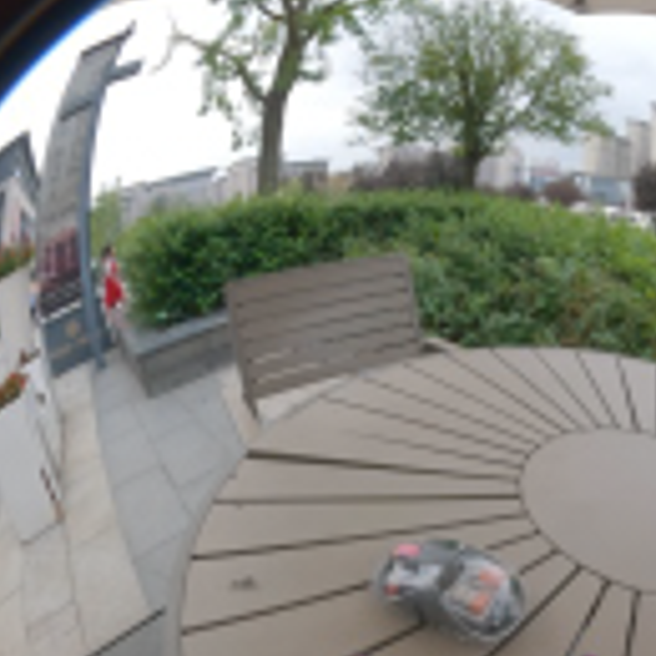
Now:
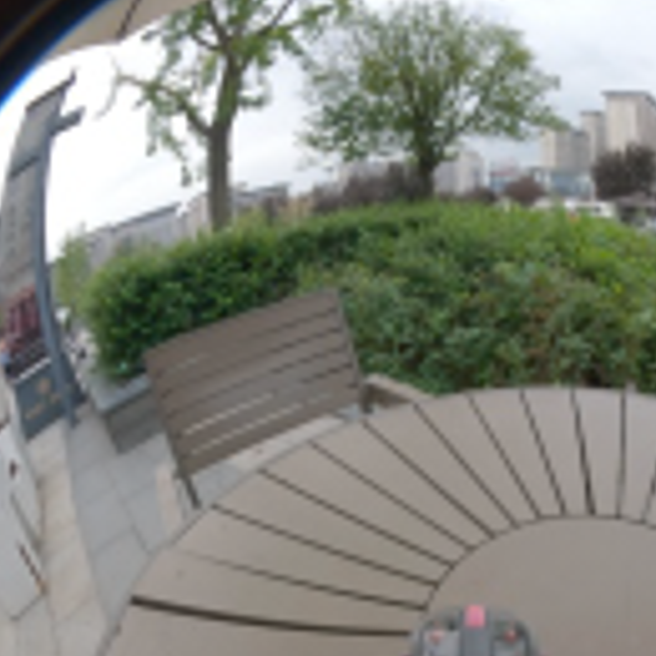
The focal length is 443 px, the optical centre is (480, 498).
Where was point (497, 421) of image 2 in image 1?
[559, 367]
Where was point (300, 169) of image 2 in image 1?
[348, 145]
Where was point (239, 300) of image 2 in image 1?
[283, 263]
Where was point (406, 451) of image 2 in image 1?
[487, 377]
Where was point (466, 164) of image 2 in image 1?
[509, 160]
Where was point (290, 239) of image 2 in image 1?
[337, 212]
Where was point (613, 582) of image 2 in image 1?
[655, 470]
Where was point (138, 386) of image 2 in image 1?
[177, 333]
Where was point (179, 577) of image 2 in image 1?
[295, 439]
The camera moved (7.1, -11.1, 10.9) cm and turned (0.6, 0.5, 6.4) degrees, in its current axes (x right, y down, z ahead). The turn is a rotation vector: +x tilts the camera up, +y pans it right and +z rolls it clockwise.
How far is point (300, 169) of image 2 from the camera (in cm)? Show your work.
Match in image 1: (348, 145)
Lens distortion: too large to triangulate
Estimated depth ≈ 400.8 cm
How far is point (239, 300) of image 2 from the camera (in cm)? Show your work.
Match in image 1: (283, 263)
Lens distortion: too large to triangulate
Estimated depth ≈ 277.9 cm
